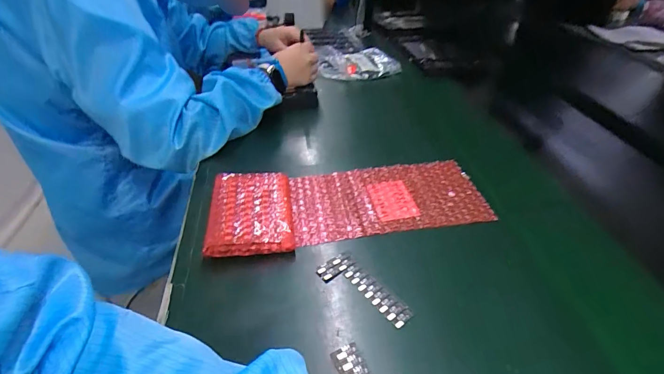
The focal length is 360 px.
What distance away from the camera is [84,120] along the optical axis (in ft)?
1.781

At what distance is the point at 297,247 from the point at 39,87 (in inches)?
18.19

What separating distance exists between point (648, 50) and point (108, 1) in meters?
1.386

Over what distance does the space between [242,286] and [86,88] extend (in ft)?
1.200

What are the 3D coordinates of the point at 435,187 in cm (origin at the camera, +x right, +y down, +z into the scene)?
(13.8, 0.1, 47.9)

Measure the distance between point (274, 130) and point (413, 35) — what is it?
2.203 ft

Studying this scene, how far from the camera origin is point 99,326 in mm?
262

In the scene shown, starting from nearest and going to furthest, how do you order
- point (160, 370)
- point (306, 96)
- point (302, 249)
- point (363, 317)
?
point (160, 370) → point (363, 317) → point (302, 249) → point (306, 96)

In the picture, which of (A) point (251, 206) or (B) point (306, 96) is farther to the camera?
(B) point (306, 96)

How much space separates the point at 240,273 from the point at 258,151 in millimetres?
239

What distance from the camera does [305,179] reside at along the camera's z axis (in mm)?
489

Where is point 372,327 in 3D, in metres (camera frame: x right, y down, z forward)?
(0.037, 0.129, 0.329)

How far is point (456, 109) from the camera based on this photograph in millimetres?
1103

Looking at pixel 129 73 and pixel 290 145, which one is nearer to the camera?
pixel 129 73

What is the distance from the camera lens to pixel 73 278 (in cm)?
27.7

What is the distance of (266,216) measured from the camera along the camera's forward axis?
0.407m

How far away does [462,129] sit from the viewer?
1.186 metres

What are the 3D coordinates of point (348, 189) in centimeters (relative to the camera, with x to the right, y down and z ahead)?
(2.2, 0.3, 47.2)

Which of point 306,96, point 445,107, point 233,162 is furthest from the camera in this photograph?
point 445,107

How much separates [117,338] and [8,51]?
0.487 meters

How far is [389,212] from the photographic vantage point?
1.446 ft

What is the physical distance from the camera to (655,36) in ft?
3.425

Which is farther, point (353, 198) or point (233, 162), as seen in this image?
point (233, 162)
